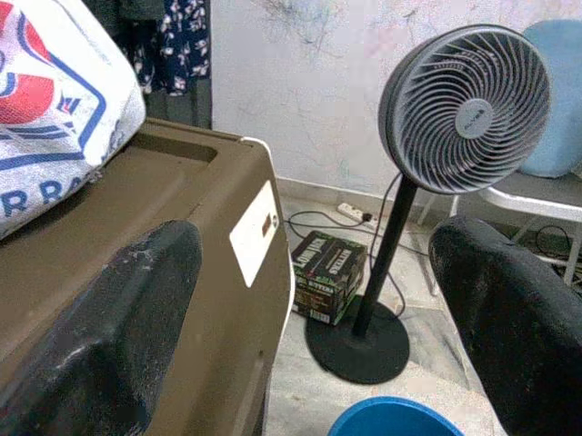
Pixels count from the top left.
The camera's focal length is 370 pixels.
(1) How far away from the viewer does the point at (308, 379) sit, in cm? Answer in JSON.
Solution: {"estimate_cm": 90.7}
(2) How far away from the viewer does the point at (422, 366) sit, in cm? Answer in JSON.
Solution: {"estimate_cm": 96.7}
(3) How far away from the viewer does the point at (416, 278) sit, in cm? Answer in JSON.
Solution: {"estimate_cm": 122.7}
